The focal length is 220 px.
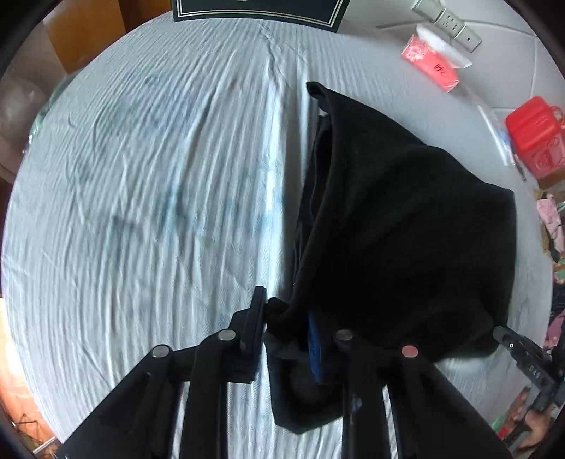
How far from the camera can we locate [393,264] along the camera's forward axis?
0.124 metres

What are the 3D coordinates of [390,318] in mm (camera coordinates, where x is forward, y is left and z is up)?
(124, -71, -53)

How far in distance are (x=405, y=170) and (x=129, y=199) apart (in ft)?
0.653

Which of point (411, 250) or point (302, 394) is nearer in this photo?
point (302, 394)

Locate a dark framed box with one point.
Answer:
(257, 13)

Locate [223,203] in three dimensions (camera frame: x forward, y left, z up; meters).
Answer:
(0.137, 0.038, 0.023)

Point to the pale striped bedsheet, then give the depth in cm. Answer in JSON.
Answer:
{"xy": [148, 197], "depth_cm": 12.8}

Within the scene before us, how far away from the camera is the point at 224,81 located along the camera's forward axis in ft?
0.528

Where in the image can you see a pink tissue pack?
(430, 67)

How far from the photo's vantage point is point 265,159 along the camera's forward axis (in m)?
0.148

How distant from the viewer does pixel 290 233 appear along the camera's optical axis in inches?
5.50

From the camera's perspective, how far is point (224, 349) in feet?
0.228

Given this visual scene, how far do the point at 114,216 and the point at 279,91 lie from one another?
0.174 metres

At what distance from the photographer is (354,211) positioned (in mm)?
120

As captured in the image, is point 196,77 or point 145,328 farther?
point 196,77

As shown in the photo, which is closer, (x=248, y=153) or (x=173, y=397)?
(x=173, y=397)

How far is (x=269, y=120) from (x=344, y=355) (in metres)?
0.167

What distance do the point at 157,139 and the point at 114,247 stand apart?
0.089 meters

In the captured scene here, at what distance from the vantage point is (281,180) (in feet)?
0.480

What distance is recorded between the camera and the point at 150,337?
0.110 meters

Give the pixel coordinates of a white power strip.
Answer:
(451, 21)

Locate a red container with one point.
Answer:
(533, 123)

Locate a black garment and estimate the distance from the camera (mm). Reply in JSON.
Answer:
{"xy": [399, 226], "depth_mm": 127}
